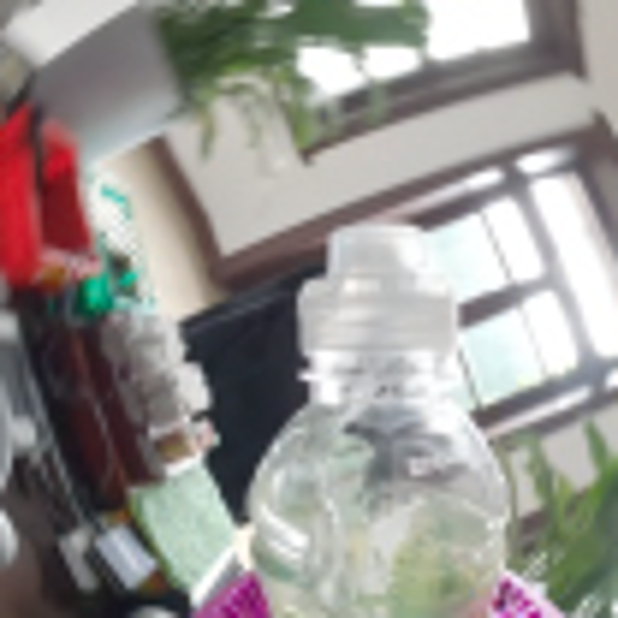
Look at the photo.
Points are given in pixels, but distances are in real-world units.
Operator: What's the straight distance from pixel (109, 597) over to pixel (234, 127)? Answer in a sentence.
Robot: Pixel (109, 597) and pixel (234, 127) are 3.21 metres apart.
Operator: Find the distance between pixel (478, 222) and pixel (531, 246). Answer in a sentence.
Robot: Measured in 3D, the distance from pixel (478, 222) to pixel (531, 246) is 0.40 metres.
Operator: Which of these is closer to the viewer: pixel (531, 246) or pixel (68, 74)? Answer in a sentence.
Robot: Between pixel (68, 74) and pixel (531, 246), the nearer to the camera turns out to be pixel (68, 74).
